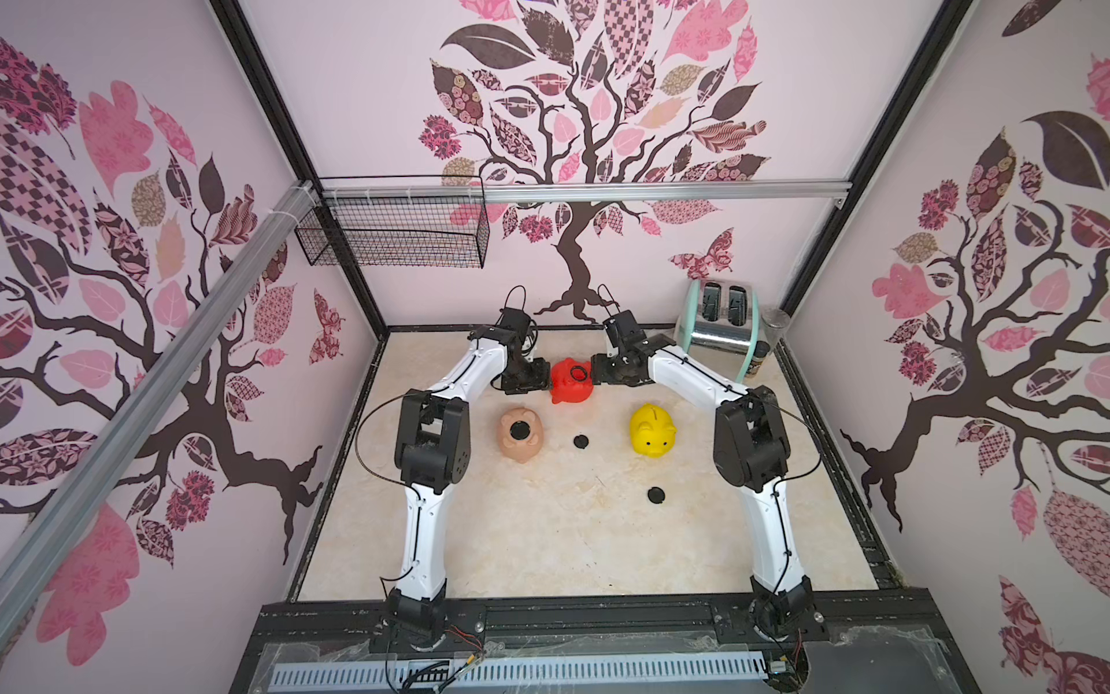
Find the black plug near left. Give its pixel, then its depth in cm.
(520, 429), 91.3 cm
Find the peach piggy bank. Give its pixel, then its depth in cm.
(521, 432), 90.8 cm
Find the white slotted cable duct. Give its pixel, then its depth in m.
(535, 668), 0.714 m
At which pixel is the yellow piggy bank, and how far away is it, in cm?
(653, 434), 91.4 cm
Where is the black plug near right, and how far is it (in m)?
(657, 495), 0.908 m
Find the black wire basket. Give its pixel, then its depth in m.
(435, 233), 0.815 m
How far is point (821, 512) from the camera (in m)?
0.89
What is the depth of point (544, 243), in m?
1.08
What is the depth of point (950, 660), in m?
0.73
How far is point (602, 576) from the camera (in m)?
0.81
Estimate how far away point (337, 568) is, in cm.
81.4
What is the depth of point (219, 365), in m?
0.69
